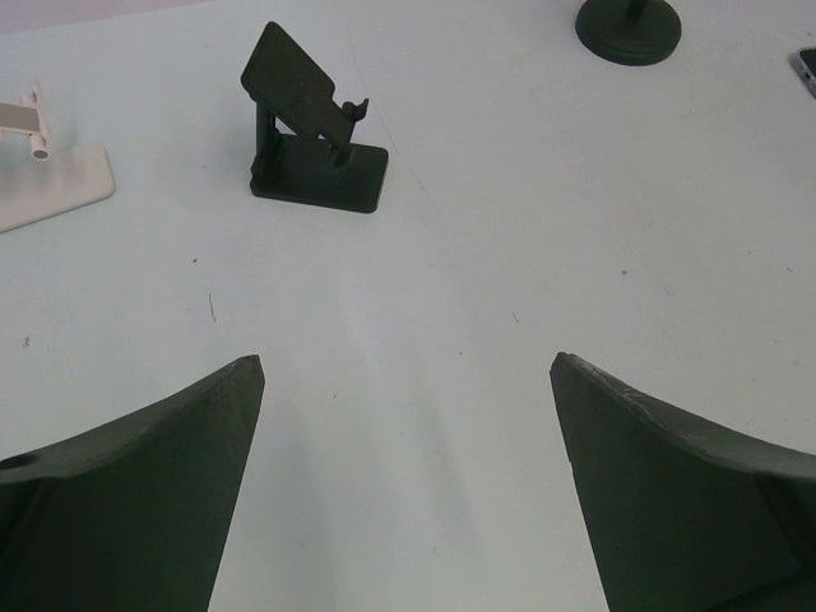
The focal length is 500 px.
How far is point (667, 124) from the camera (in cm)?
48.9
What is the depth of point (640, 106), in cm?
49.9
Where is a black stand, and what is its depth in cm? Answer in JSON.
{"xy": [633, 32], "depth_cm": 52.4}
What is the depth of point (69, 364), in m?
0.368
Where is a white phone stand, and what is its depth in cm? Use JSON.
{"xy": [60, 181], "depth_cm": 43.3}
